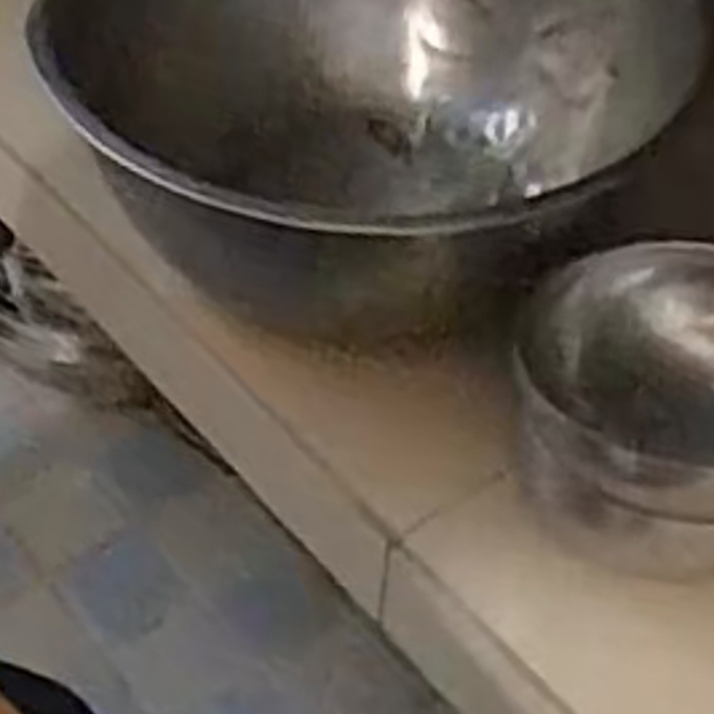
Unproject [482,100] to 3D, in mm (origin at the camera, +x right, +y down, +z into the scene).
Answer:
(60, -123, 736)

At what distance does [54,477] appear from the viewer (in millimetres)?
1090

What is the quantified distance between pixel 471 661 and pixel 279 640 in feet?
1.388

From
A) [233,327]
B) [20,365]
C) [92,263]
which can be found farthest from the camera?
[20,365]

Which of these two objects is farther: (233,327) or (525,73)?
(525,73)

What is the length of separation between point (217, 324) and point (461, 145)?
0.562 ft

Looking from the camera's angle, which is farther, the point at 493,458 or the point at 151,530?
the point at 151,530

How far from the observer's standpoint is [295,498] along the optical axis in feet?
2.155

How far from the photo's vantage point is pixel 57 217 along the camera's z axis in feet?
2.420

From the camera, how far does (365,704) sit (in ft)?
3.153

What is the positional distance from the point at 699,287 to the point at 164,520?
559mm

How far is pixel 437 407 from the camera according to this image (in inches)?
23.67

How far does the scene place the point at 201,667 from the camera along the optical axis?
100.8 centimetres

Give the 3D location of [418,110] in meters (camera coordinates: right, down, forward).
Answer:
(0.030, -0.122, 0.758)

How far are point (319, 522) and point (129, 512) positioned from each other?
0.436 metres

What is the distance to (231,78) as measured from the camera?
2.669 feet

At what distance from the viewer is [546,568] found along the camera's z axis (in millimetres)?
569

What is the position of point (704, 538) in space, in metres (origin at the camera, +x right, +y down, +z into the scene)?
(0.116, 0.061, 0.525)

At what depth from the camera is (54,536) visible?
3.540ft

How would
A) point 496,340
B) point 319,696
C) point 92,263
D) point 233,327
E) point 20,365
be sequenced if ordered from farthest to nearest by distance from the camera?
point 20,365
point 319,696
point 92,263
point 233,327
point 496,340

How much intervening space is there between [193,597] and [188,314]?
40.1 centimetres

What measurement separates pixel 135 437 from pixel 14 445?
0.105 m

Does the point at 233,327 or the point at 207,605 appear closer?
the point at 233,327
